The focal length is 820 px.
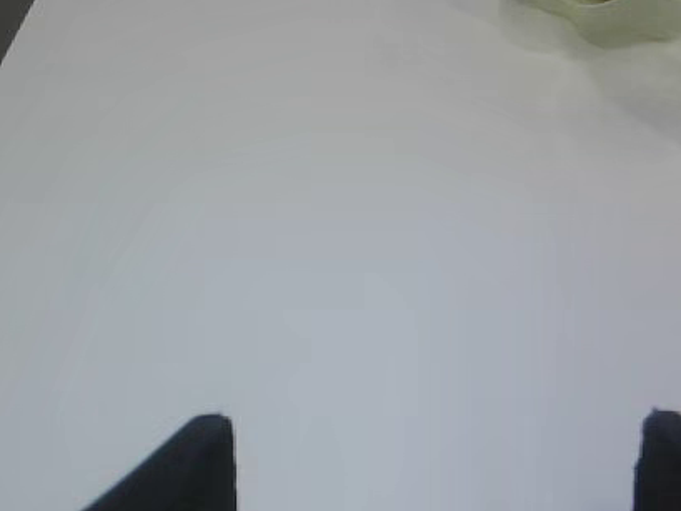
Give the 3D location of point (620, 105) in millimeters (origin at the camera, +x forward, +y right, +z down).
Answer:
(492, 172, -92)

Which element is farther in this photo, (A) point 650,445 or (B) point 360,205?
(B) point 360,205

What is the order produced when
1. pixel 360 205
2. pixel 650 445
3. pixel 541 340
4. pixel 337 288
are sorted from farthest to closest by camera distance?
pixel 360 205 → pixel 337 288 → pixel 541 340 → pixel 650 445

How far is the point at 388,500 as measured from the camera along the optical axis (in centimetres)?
35.3

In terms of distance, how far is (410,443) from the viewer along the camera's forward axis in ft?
1.206

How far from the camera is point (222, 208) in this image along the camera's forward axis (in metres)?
0.474

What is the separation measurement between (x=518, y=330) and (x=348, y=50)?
0.249m

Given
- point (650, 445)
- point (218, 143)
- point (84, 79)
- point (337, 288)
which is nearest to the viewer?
point (650, 445)

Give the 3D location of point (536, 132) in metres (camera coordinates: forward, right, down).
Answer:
(0.485, 0.118, -0.074)

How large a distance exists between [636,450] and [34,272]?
322 mm

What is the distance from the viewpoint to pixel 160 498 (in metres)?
0.095

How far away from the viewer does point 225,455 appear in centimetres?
11.6

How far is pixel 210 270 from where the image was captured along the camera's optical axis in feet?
1.463

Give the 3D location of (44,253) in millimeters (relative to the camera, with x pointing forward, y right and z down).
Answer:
(467, -160, -1)

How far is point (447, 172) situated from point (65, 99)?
0.255 m

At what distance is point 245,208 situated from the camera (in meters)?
0.472

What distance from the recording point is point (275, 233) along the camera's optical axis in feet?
1.498

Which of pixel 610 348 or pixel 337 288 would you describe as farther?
pixel 337 288

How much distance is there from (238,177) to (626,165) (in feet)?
0.741

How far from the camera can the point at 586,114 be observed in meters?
0.491

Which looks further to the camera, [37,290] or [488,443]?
[37,290]

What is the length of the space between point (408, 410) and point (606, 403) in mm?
91

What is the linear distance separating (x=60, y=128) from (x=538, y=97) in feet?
0.981
